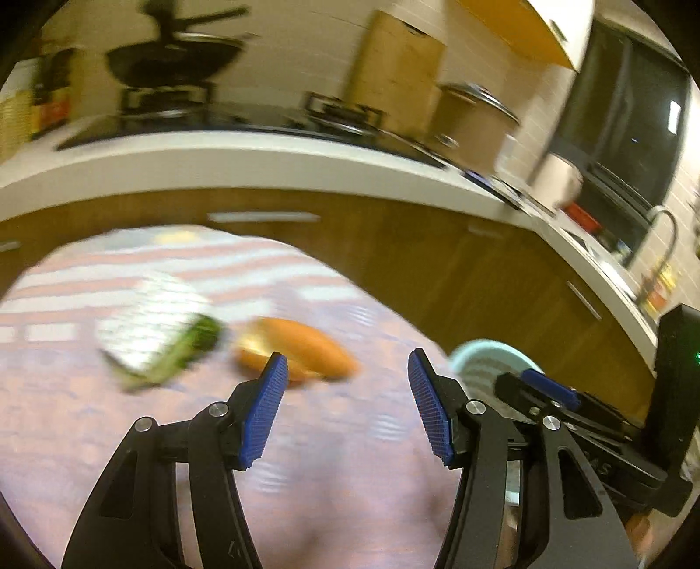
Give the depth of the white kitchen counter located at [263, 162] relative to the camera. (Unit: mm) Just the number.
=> 280
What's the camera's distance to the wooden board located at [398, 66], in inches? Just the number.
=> 26.1
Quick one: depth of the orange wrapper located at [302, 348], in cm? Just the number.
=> 19.3
